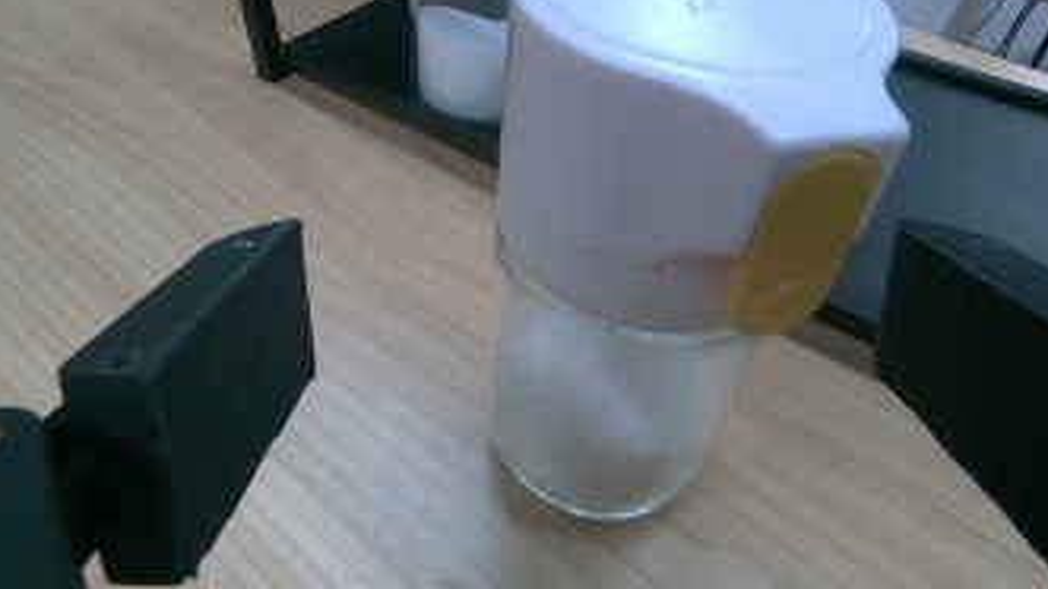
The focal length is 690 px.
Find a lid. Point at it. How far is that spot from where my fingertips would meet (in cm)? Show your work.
Where the fingertips would meet: pixel (590, 248), depth ~ 11.2 cm
Lid: pixel (704, 134), depth ~ 8.5 cm
Forward = object depth - fingertip depth = 8.5 - 11.2 = -2.7 cm
Right of the fingertips ~ 1.2 cm
Down from the fingertips ~ -1.6 cm
Total distance = sqrt(forward**2 + right**2 + down**2) = sqrt((-2.7)**2 + 1.2**2 + (-1.6)**2) = 3.4 cm
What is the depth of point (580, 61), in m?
0.091
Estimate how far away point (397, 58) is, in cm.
31.0
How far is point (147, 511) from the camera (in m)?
0.063
